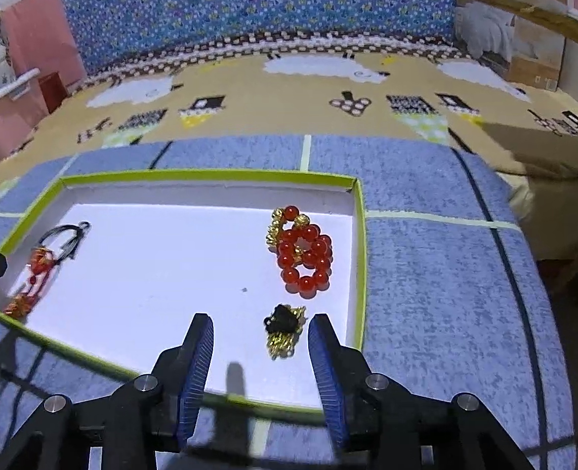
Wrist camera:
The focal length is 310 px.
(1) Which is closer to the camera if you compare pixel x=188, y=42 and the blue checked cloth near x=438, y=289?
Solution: The blue checked cloth near x=438, y=289.
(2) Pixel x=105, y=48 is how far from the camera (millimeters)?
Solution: 1040mm.
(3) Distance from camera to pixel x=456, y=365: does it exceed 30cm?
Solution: No.
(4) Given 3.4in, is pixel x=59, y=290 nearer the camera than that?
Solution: No.
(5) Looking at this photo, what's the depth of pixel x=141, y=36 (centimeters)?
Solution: 103.0cm.
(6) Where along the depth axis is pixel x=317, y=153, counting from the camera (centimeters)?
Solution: 28.5cm.
